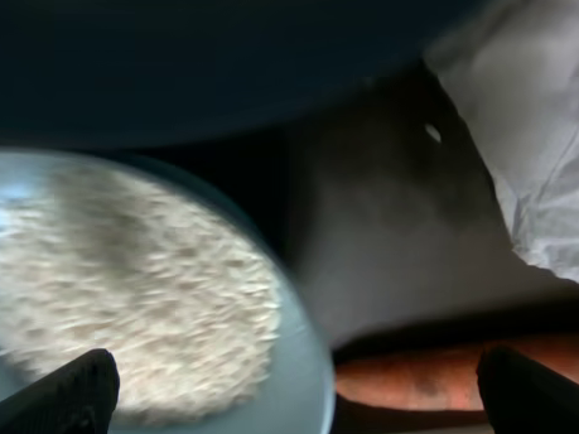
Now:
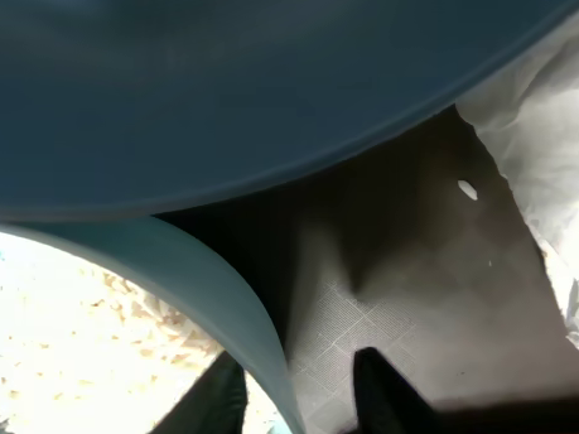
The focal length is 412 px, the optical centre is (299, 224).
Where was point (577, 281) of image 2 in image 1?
[520, 201]
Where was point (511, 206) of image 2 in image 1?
[468, 144]
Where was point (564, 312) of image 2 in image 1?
[510, 229]
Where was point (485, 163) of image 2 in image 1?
[447, 112]
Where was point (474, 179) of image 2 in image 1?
[439, 124]
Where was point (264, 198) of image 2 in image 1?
[261, 145]
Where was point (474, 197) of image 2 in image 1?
[439, 139]
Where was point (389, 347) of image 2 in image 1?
[369, 272]
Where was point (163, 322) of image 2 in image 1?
[178, 256]
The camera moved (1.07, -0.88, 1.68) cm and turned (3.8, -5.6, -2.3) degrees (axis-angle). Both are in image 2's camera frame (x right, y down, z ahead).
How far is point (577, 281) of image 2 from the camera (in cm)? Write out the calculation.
In image 1: (520, 201)
Lens distortion: small
With the camera's turn undone = (520, 201) rotated by (-3.8, 5.6, 2.3) degrees = (575, 238)
Shift in y = 238 − 281 = -43 px
Pixels from centre = 238 − 224 = 14 px
Depth = (focal length × move down − pixels from centre × move ahead) / shift = (412 × (-0.88) − 14 × 1.68) / (-43) = (-362.56 − 23.52) / (-43) = -386.08 / (-43) = 9.0 cm
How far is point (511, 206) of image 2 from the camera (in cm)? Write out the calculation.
In image 1: (468, 144)
Lens distortion: small
With the camera's turn undone = (468, 144) rotated by (-3.8, 5.6, 2.3) degrees = (518, 177)
Shift in y = 177 − 206 = -29 px
Pixels from centre = 177 − 224 = -47 px
Depth = (focal length × move down − pixels from centre × move ahead) / shift = (412 × (-0.88) − (-47) × 1.68) / (-29) = (-362.56 − (-78.96)) / (-29) = -283.6 / (-29) = 9.8 cm
